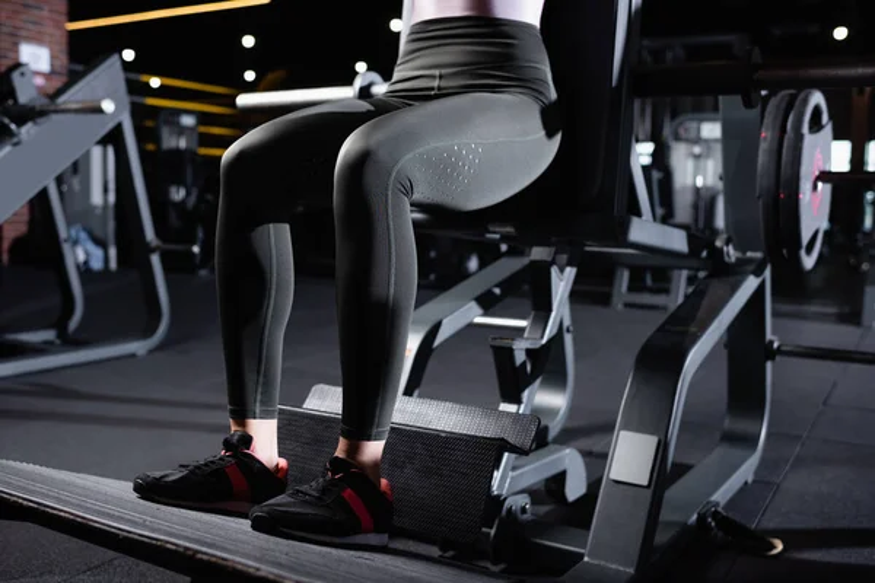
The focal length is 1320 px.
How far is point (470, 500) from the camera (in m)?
2.032
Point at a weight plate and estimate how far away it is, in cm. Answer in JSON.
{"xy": [804, 181], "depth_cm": 249.1}
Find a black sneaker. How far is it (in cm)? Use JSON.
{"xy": [218, 480], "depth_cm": 194.2}
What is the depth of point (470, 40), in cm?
208.4
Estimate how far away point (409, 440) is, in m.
2.153
